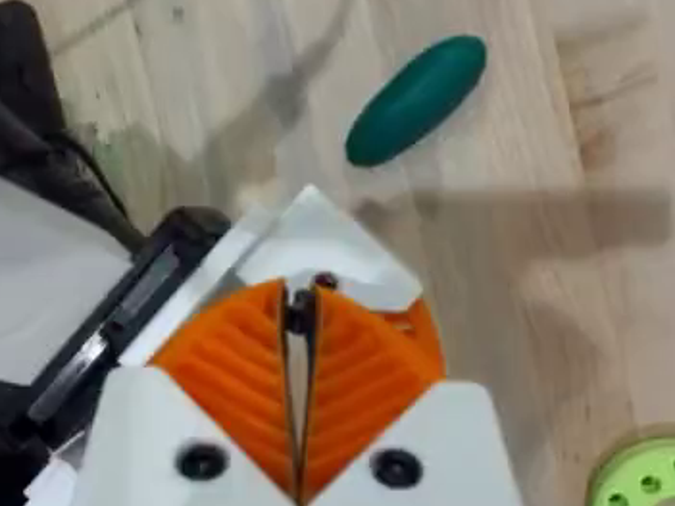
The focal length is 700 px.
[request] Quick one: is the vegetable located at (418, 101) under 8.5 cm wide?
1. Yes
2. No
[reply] 1
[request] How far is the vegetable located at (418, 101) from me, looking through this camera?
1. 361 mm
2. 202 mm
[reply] 1
